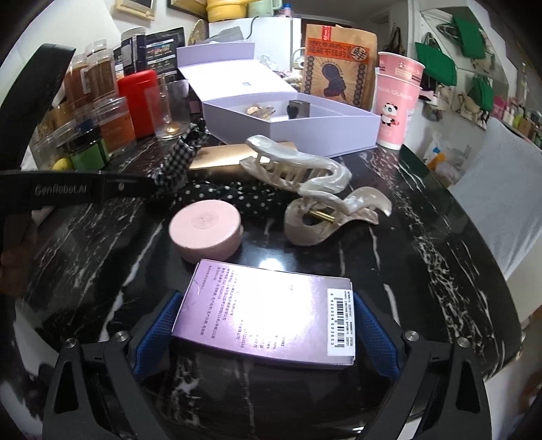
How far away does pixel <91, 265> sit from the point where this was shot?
131 millimetres
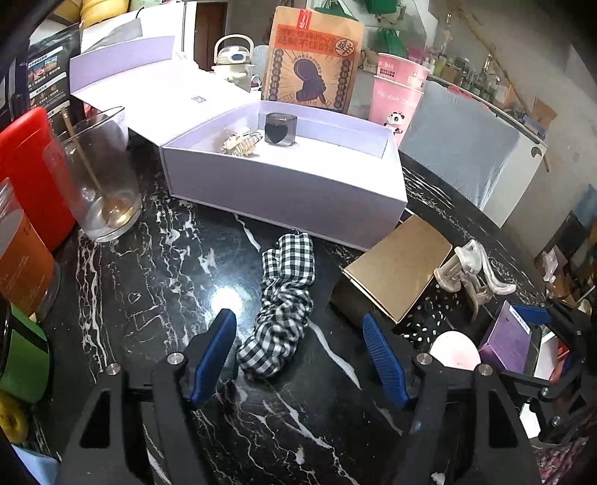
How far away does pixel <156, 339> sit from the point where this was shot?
120 millimetres
